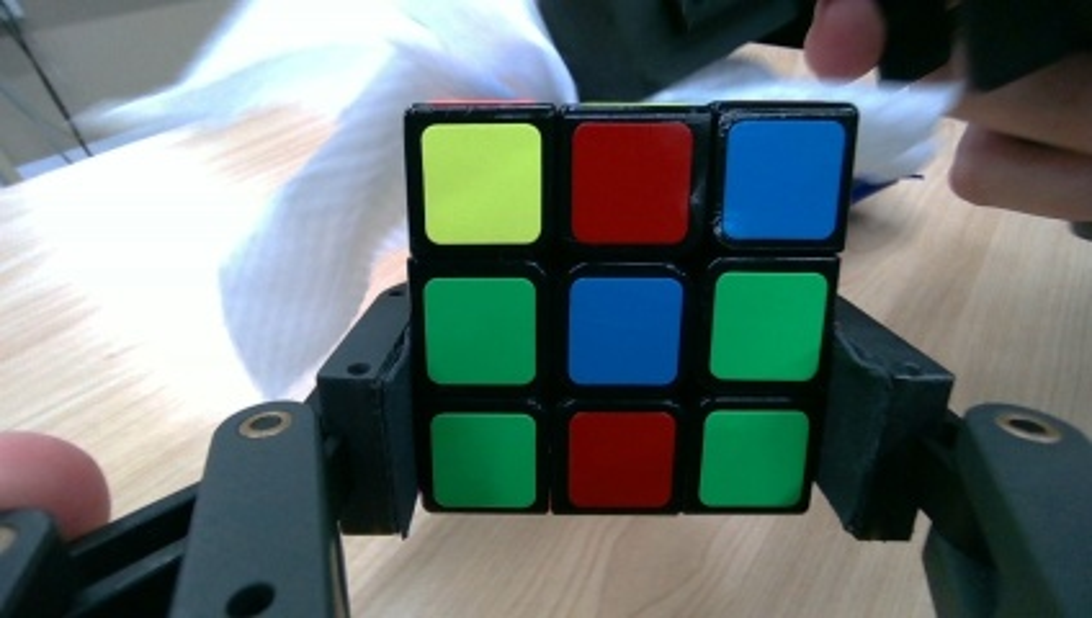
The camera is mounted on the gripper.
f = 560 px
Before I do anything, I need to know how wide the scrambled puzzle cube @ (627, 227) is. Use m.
Just about 0.060 metres.
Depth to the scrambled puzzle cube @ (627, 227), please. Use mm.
Maybe 79 millimetres.
